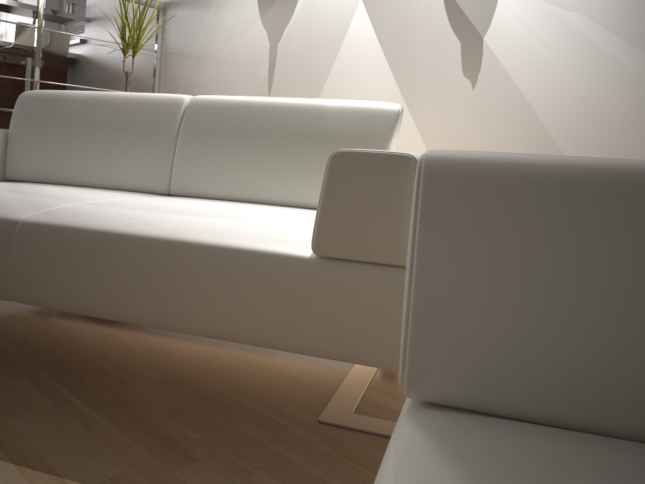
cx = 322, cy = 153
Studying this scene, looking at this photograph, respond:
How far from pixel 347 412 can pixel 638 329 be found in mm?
943

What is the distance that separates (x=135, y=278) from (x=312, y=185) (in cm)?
66

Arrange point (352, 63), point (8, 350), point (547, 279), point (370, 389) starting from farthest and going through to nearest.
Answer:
1. point (352, 63)
2. point (8, 350)
3. point (370, 389)
4. point (547, 279)

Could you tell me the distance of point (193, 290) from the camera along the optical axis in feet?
3.57

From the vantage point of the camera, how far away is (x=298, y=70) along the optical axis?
2.81 m

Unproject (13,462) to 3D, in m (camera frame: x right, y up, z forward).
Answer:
(-0.53, -0.53, 0.96)

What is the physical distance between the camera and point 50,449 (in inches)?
39.4

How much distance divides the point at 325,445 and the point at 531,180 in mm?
859

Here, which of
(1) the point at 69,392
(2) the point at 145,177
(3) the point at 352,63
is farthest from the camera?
(3) the point at 352,63

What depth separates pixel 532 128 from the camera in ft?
6.56

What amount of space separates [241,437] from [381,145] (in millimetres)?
865

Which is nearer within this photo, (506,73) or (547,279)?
(547,279)

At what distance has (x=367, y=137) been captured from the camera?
64.9 inches

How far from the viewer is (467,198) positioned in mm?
437

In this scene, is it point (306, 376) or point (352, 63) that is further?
point (352, 63)

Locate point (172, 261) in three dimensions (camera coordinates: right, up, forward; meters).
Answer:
(-0.30, -0.22, 1.11)

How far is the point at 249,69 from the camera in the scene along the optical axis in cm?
308

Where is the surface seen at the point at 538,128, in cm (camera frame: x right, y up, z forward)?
(78, 9, 198)

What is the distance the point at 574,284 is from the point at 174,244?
0.86 metres

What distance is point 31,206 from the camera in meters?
1.34

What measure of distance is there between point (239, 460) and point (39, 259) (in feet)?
1.98

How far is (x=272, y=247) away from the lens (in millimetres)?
1071

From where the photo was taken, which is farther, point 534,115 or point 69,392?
point 534,115
